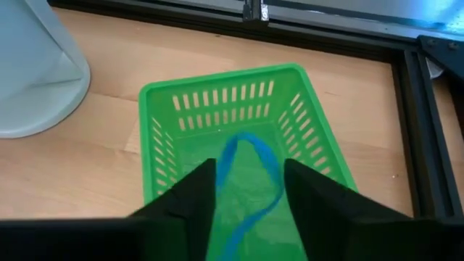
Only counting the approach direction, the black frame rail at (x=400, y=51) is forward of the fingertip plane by 14.9 cm.
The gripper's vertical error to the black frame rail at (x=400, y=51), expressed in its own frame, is 4.6 cm up.
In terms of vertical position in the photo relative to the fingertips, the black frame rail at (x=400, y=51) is further up.
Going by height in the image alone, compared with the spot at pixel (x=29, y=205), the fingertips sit higher.
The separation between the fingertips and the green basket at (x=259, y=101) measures 8.8 cm.
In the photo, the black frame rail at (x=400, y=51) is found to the right of the gripper.
